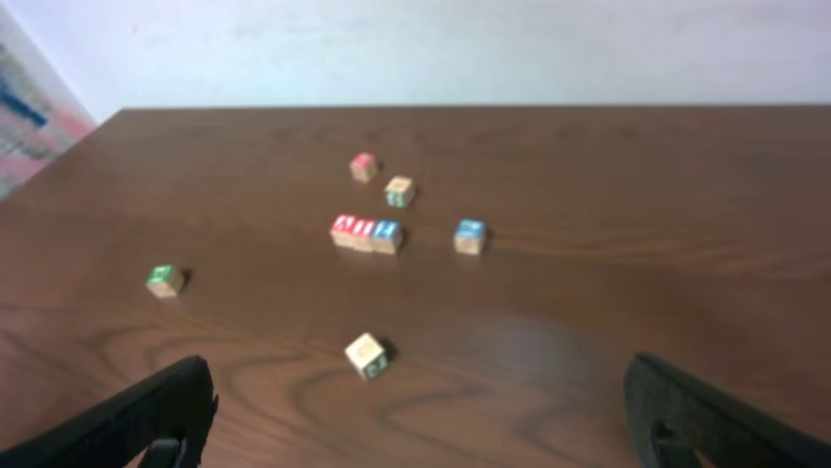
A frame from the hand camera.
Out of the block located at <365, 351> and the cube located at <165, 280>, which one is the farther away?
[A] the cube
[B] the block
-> A
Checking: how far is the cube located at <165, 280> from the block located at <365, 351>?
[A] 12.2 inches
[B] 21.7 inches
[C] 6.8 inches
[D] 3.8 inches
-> A
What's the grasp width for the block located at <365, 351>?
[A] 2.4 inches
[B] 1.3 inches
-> B
